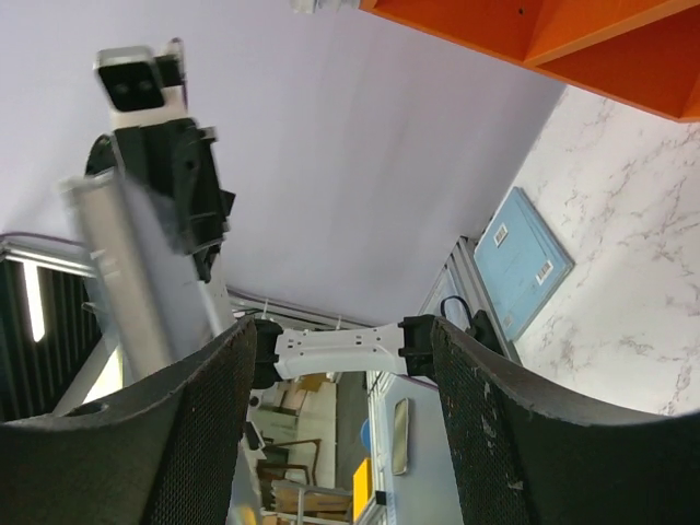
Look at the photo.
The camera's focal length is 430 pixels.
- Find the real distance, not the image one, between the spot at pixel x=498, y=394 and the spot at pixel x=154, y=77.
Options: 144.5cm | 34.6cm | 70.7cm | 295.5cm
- 34.6cm
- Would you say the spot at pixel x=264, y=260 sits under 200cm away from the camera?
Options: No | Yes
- Yes
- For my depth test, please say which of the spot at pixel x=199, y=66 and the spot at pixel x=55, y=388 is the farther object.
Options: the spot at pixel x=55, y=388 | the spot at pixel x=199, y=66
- the spot at pixel x=55, y=388
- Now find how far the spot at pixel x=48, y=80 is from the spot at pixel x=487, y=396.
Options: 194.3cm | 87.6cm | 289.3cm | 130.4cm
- 87.6cm
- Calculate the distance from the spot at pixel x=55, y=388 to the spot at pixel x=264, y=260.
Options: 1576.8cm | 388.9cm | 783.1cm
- 388.9cm
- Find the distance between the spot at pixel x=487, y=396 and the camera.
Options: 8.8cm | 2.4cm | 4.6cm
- 8.8cm
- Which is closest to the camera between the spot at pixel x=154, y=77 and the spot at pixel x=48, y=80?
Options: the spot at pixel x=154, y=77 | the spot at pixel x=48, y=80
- the spot at pixel x=154, y=77
